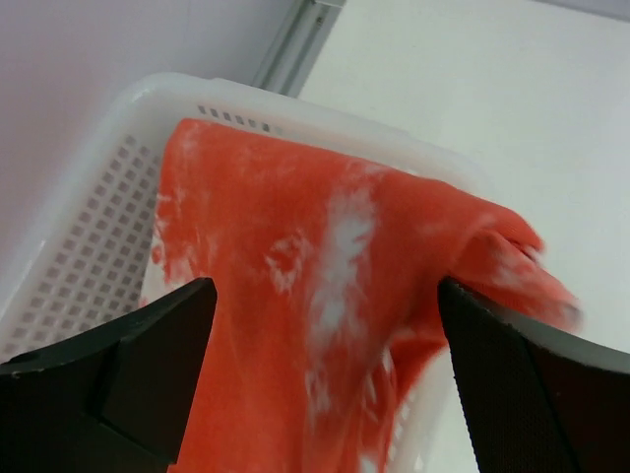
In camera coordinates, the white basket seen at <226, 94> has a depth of 10.3in.
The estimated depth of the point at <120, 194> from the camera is 11.1in.
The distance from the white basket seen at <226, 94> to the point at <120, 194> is 4.3in.
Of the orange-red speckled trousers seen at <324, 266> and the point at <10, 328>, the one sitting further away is the point at <10, 328>.
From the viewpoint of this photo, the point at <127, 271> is 12.0in away.
